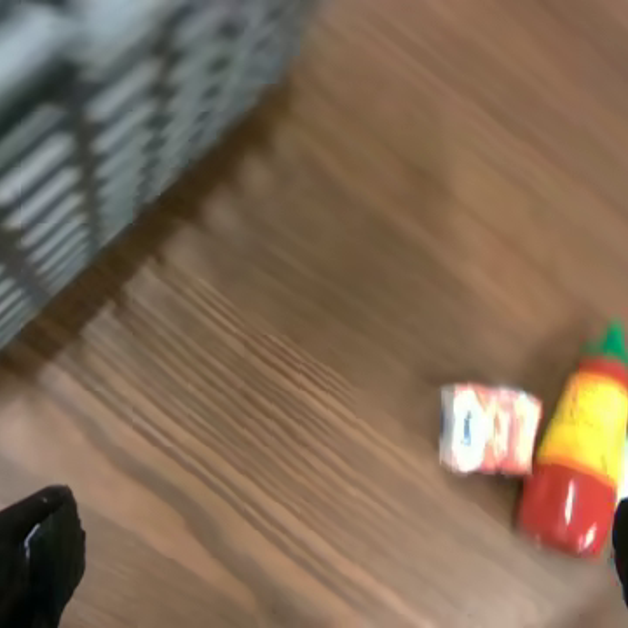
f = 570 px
Question: Measure how far the package seen at (489, 412) is from the gripper's fingertips. Roughly is fine.
Answer: 31 cm

